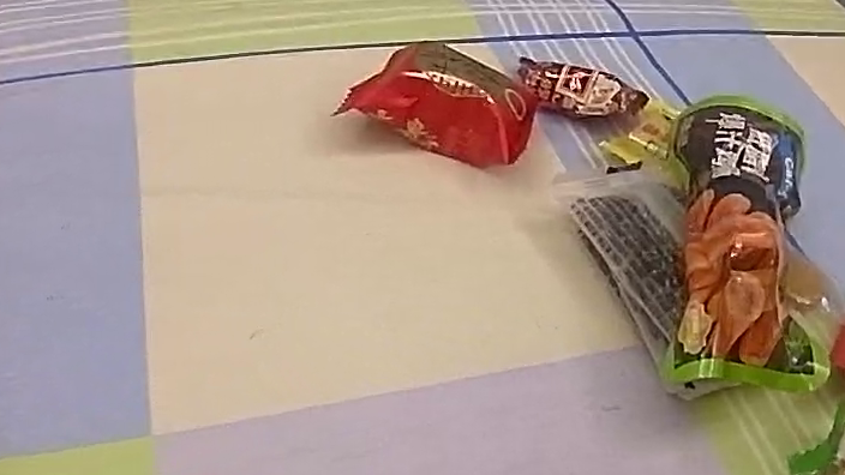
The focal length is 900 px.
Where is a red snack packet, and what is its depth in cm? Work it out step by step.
Pixel: (443, 100)
Edge pixels: (378, 73), (530, 137)
Size in the image = √((530 − 378)² + (137 − 73)²) = 165 px
Physical size ≈ 5.6 cm
Distance from the camera = focal length × physical size ÷ size in the image = 900 × 5.6 ÷ 165 = 30.5 cm
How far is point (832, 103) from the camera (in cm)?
39.2
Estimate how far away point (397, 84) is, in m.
0.293
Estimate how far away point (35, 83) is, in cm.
30.0
